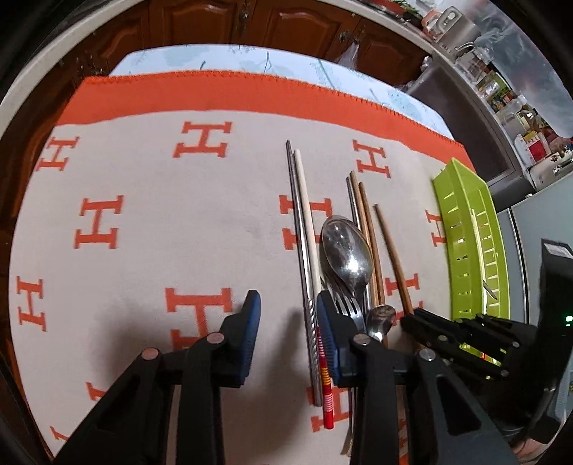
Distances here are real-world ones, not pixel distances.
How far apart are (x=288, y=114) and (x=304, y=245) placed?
0.14 metres

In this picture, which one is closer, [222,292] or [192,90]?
[222,292]

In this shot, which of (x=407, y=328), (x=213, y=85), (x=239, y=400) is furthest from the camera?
(x=213, y=85)

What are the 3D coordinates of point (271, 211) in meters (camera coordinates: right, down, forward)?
(-0.011, -0.024, 0.170)

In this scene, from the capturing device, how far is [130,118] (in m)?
0.16

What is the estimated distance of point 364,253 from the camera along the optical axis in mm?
168

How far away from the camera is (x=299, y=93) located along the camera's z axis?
8.83 inches

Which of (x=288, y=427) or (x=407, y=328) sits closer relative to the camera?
(x=288, y=427)

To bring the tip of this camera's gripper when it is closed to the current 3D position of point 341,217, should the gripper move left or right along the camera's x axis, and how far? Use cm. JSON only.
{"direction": "right", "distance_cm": 4.8}

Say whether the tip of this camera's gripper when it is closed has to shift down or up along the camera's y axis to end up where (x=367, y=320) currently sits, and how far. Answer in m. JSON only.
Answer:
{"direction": "down", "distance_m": 0.024}

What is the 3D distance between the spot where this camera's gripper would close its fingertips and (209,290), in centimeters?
5.3

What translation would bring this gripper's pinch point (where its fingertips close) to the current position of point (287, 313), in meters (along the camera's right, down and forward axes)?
(0.002, 0.016, 0.020)

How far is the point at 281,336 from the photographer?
0.14 m

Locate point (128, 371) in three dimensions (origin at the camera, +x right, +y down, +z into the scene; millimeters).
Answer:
(-56, 46, 53)

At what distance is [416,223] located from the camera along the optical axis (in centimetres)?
21.2

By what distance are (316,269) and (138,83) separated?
295 mm

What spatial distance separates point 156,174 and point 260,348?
157 millimetres

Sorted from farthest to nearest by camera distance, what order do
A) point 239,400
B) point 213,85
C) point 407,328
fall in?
point 213,85 → point 407,328 → point 239,400

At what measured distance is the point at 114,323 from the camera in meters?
0.11

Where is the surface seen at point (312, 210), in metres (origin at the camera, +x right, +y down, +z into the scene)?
(0.022, -0.027, 0.180)

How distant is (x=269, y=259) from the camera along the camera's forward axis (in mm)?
159

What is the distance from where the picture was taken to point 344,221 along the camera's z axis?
181 millimetres

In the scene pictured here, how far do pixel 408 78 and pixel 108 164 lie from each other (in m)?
1.15

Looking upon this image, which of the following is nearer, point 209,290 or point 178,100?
point 209,290

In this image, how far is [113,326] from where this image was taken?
0.371ft

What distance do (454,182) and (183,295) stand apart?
31.4cm

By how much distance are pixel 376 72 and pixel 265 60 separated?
2.531 ft
